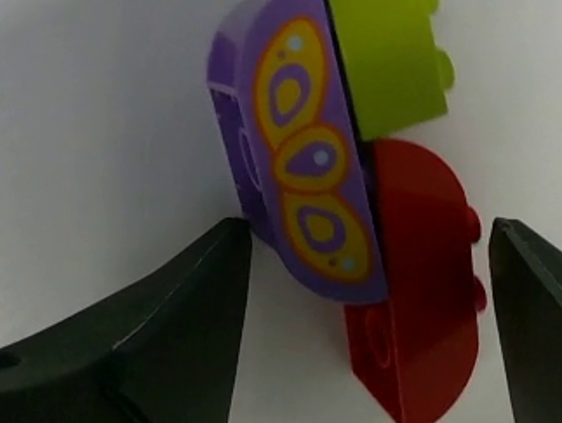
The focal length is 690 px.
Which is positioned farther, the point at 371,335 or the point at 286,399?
the point at 286,399

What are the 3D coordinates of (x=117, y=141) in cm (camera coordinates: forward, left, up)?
(14.5, 3.3, 1.4)

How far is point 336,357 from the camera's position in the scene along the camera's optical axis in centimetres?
16.8

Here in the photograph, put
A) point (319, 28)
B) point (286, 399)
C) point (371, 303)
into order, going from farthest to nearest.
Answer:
point (286, 399)
point (371, 303)
point (319, 28)

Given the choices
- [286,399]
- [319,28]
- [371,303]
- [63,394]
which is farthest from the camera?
[286,399]

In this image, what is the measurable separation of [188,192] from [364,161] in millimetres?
41

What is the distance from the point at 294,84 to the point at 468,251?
0.173ft

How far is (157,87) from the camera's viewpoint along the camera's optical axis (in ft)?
0.47

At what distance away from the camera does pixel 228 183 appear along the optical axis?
15.2 centimetres

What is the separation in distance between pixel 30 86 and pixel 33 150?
1.3 cm

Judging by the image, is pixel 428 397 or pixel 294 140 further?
pixel 428 397

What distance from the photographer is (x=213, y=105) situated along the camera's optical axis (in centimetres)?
14.8

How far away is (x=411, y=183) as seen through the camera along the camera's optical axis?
5.16 inches

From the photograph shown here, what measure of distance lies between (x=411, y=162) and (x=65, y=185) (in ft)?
0.23

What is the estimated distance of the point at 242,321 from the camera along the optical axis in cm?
15.0

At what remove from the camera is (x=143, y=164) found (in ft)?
0.48

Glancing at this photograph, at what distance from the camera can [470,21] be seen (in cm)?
15.9

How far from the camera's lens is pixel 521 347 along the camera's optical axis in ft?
0.39

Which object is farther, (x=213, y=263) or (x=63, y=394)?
(x=213, y=263)

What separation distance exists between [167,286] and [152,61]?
0.174 feet

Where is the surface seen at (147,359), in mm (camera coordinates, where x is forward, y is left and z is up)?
(90, 16, -18)

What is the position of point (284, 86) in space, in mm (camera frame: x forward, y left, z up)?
(119, -1, 22)

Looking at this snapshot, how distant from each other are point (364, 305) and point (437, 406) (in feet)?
0.09
